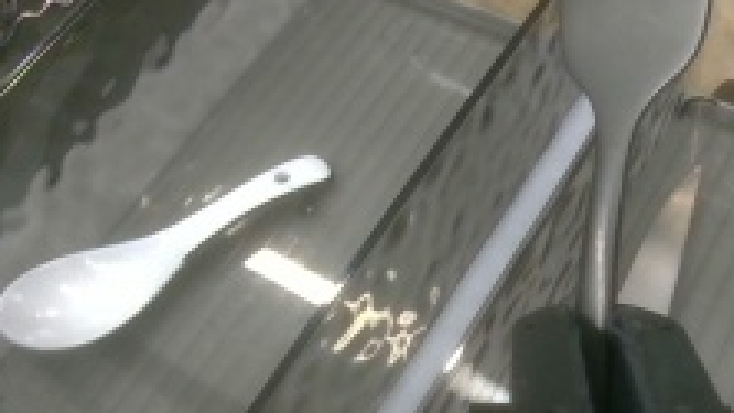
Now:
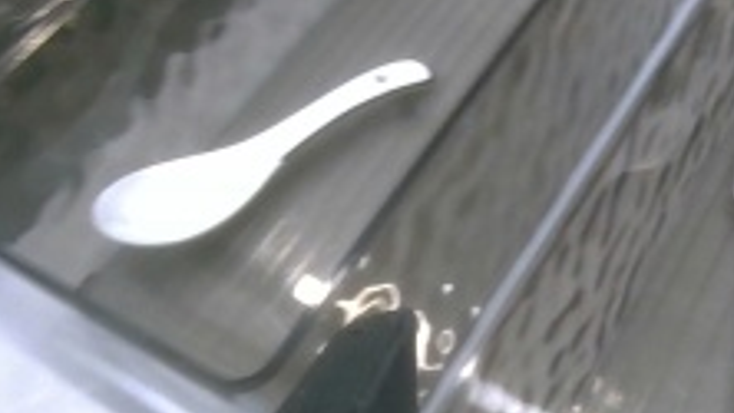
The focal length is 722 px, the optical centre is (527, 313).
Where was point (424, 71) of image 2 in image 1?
[325, 168]
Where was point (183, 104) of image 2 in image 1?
[83, 193]
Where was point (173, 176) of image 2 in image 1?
[76, 273]
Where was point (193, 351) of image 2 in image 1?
out of view
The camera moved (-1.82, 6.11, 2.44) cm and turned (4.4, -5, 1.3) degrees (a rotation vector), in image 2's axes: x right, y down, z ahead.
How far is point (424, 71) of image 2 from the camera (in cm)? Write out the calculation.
Match in image 1: (325, 168)
Lens distortion: small
Without the rotation = (325, 168) rotated by (-4.4, 5, -1.3) degrees = (391, 231)
Parallax in y = 231 - 71 = 160 px
Pixels from centre = 231 - 313 = -82 px
Depth = (focal length * move down - pixels from centre * move ahead) / parallax = (722 * 6.11 - (-82) * 2.44) / 160 = (4411.42 - (-200.08)) / 160 = 4611.5 / 160 = 28.8 cm
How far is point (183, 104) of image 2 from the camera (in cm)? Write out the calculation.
Match in image 1: (83, 193)
Lens distortion: small
Without the rotation = (83, 193) rotated by (-4.4, 5, -1.3) degrees = (167, 263)
Parallax in y = 263 - 104 = 159 px
Pixels from centre = 263 - 313 = -50 px
Depth = (focal length * move down - pixels from centre * move ahead) / parallax = (722 * 6.11 - (-50) * 2.44) / 159 = (4411.42 - (-122)) / 159 = 4533.42 / 159 = 28.5 cm
